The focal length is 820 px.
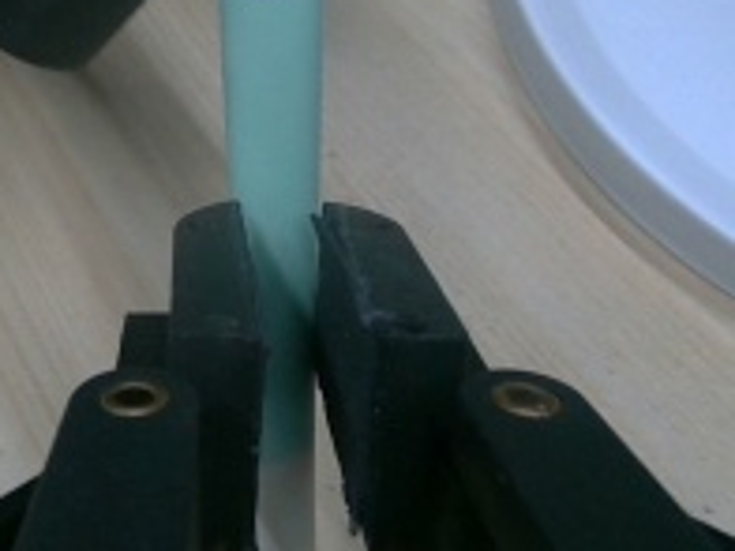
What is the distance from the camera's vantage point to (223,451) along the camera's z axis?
7.4cm

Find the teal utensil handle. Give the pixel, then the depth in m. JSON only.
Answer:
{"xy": [268, 13], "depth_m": 0.093}

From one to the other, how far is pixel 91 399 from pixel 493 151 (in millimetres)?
125

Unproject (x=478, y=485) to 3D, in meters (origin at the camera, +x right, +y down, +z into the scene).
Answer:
(0.008, 0.017, 0.069)

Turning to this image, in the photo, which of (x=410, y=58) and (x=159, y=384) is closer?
(x=159, y=384)

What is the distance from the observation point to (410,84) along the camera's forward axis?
181mm

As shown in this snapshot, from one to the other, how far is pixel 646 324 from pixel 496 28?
0.074 metres

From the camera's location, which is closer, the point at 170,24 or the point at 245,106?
the point at 245,106

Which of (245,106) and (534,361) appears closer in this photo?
(245,106)

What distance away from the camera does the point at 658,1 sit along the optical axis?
18.3 centimetres

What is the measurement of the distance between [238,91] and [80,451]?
0.049 m

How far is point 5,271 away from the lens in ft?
0.499

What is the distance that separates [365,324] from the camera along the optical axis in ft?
0.249

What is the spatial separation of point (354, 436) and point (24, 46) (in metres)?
0.065

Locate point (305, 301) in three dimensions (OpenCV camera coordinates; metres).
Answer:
(-0.007, 0.003, 0.095)

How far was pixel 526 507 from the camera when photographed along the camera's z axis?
0.061m

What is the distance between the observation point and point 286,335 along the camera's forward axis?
9.4 cm

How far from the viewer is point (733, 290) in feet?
0.536
